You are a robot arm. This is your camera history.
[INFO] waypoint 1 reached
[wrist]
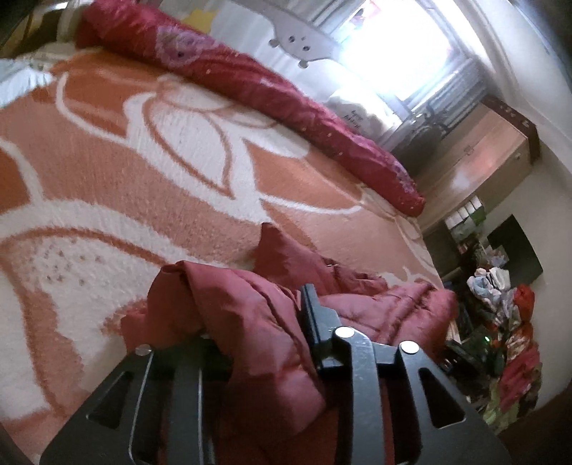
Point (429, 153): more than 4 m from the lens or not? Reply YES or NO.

NO

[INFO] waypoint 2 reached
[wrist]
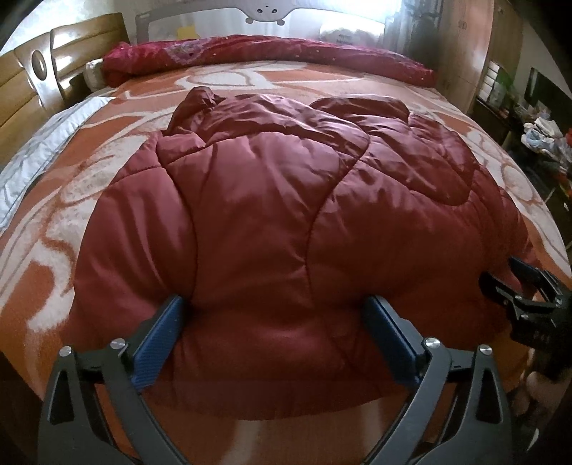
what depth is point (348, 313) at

0.100 m

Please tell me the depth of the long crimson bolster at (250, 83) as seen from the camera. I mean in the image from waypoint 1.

0.571 m

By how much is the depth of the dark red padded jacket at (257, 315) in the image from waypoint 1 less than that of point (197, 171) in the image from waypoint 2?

0.039 m

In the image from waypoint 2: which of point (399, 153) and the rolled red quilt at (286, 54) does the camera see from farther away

the rolled red quilt at (286, 54)

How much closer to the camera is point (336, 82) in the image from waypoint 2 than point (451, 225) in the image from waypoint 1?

0.981 m

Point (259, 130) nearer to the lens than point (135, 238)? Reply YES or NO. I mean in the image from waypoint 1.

NO

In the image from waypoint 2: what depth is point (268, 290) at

0.098 m

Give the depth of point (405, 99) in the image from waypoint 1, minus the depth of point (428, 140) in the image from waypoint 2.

1.463 m

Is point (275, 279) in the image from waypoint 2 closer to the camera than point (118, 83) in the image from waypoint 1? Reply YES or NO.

YES

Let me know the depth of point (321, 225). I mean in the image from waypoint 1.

0.446 m

